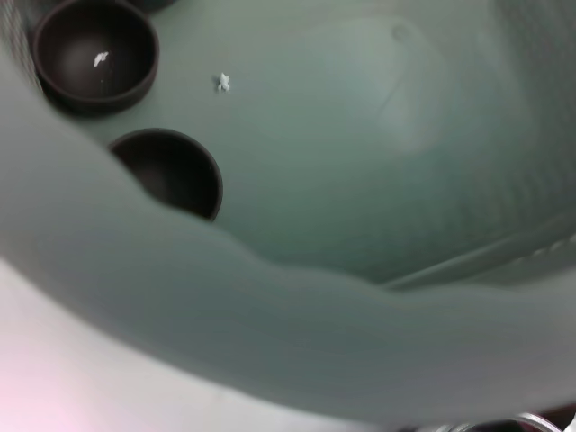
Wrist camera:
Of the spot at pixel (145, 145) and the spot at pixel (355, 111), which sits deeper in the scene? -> the spot at pixel (355, 111)
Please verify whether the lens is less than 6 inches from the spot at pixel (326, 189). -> nope
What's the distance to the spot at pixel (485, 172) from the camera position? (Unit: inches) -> 10.7 inches
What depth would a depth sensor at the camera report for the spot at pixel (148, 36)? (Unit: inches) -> 9.0 inches
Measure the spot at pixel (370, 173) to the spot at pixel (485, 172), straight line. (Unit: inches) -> 2.4 inches
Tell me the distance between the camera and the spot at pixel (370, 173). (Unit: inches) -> 10.2 inches
